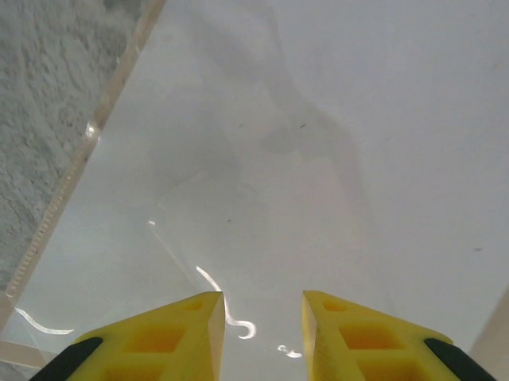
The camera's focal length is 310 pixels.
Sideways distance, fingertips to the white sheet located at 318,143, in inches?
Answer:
I'd say 0.9 inches to the right.
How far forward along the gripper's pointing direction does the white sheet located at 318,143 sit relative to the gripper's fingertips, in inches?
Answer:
About 2.5 inches along the axis.
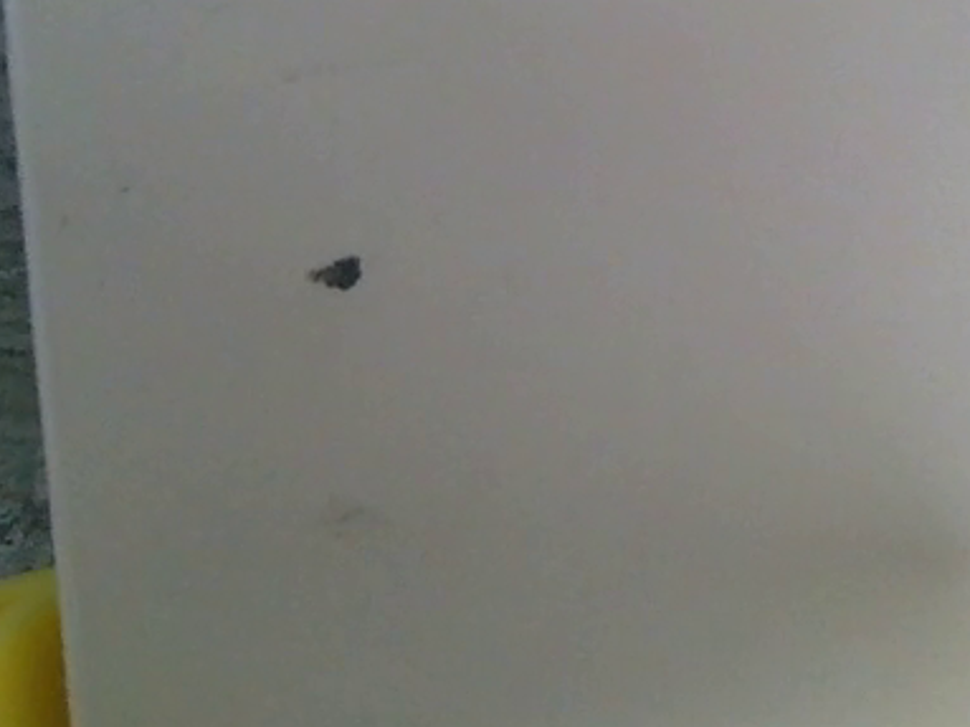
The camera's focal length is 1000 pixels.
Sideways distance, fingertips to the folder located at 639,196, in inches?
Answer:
I'd say 0.1 inches to the right.
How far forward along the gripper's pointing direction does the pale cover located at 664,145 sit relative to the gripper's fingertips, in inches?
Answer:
About 0.8 inches along the axis.
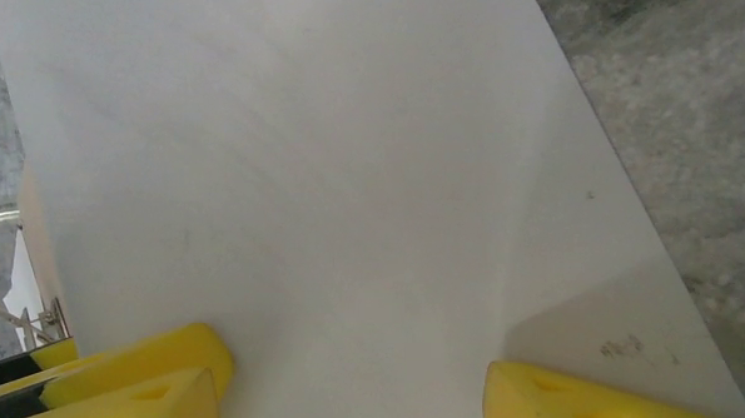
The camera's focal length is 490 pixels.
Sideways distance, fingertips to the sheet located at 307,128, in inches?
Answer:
I'd say 0.4 inches to the left.
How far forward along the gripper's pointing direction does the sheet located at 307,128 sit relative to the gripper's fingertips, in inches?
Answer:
About 2.0 inches along the axis.
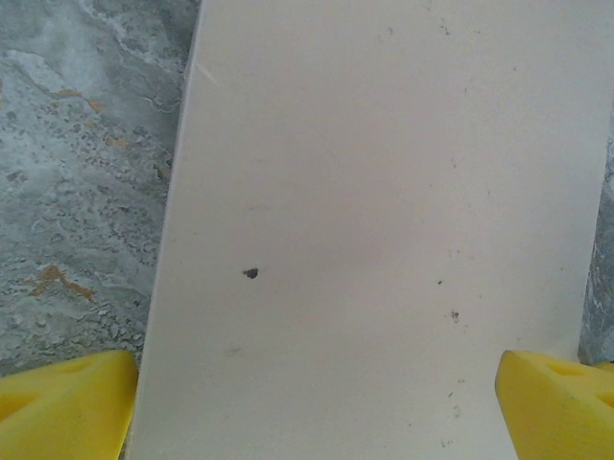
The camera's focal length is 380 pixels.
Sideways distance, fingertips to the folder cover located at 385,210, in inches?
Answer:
I'd say 1.0 inches to the right.
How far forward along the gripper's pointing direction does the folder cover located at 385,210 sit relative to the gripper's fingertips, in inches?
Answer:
About 2.3 inches along the axis.
